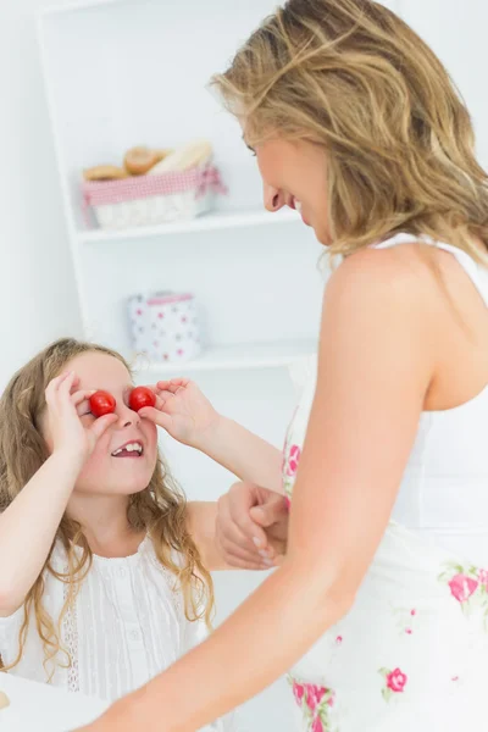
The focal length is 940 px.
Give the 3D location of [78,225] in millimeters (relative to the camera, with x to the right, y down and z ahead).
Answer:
(-415, -354, 2355)

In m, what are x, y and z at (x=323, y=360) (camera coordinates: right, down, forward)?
(0.06, 0.00, 0.69)

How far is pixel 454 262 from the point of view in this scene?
2.45ft

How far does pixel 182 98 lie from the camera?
7.86 ft

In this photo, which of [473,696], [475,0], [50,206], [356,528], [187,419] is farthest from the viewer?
[50,206]

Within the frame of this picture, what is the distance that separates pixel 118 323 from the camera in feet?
8.04

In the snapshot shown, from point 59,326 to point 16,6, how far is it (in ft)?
2.75

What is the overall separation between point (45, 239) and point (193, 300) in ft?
1.55

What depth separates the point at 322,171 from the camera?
0.79 meters

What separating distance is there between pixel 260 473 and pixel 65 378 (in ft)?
1.03

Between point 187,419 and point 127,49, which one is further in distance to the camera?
point 127,49

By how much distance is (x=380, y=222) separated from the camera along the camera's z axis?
77 cm

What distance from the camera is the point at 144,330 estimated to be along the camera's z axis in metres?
2.38

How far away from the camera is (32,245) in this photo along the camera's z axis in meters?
2.52

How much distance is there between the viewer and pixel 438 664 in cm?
85

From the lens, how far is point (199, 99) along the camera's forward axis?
93.7 inches

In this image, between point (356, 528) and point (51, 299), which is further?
point (51, 299)

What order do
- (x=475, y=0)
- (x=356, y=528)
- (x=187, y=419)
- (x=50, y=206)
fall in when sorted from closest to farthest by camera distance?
1. (x=356, y=528)
2. (x=187, y=419)
3. (x=475, y=0)
4. (x=50, y=206)

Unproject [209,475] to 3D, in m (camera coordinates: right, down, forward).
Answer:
(-0.09, 0.29, 2.50)

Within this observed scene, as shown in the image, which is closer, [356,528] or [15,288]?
[356,528]

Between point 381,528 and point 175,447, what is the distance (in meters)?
1.86

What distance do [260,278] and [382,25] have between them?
1649mm

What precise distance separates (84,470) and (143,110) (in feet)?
4.32
